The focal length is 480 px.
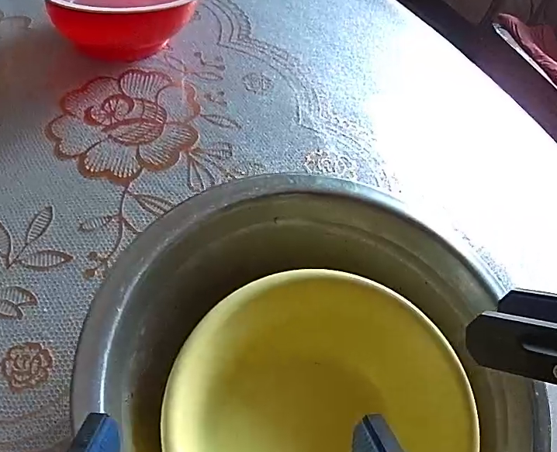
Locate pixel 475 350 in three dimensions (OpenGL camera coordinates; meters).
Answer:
(0.068, -0.040, -0.148)

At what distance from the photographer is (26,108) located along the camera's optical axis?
244 mm

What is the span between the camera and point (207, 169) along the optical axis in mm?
250

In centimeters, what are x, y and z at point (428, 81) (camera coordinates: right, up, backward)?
(12.5, 12.2, -37.1)

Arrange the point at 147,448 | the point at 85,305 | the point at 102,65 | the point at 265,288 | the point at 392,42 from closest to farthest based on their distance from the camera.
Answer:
the point at 147,448 < the point at 265,288 < the point at 85,305 < the point at 102,65 < the point at 392,42

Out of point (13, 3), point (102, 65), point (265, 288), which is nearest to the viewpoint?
point (265, 288)

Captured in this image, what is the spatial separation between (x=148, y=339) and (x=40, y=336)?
0.205ft

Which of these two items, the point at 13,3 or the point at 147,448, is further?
the point at 13,3

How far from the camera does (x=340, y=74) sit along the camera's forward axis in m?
0.337

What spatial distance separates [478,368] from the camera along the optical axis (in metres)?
0.182

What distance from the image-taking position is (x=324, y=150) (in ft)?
0.931

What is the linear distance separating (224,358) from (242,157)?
0.128 m

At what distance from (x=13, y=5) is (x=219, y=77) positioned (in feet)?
0.598

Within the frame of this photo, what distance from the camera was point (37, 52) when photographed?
0.900ft

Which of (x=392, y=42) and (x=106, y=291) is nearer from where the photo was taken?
(x=106, y=291)

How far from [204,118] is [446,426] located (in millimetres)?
206

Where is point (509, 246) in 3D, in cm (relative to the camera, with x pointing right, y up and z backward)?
(15.2, -0.9, -28.7)

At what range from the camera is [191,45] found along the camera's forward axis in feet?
1.026

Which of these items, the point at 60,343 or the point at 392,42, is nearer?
the point at 60,343

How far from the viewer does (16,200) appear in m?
0.209

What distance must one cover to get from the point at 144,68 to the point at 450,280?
0.723 feet

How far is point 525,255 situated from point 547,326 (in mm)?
176

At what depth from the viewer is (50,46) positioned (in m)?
0.280
